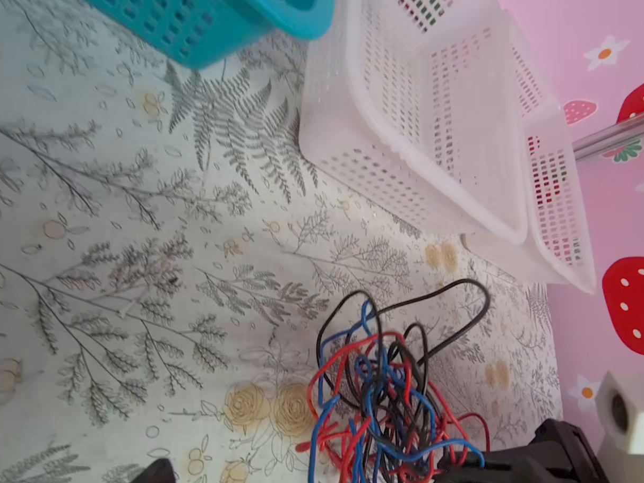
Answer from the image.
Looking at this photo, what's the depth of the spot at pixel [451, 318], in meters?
approx. 0.420 m
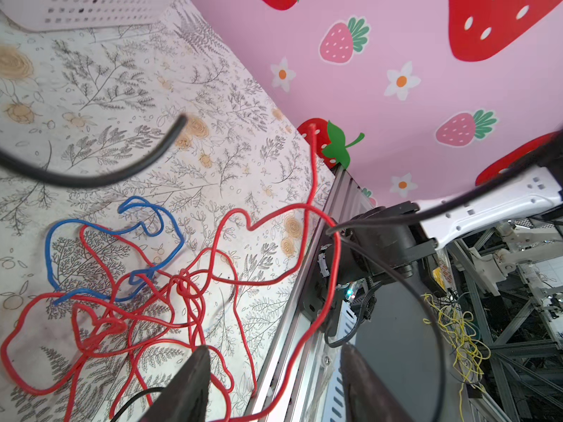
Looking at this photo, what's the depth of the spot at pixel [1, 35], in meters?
approx. 0.228 m
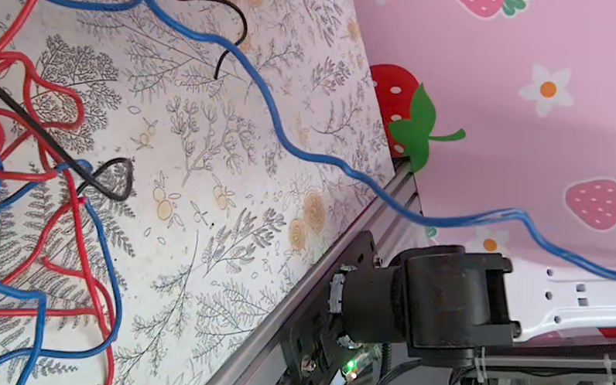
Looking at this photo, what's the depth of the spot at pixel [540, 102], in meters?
approx. 0.655 m
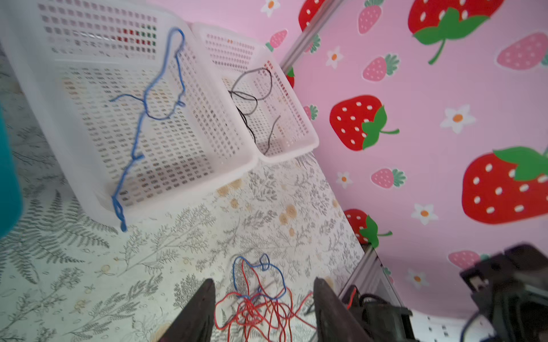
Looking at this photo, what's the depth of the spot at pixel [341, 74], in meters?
approx. 0.649 m
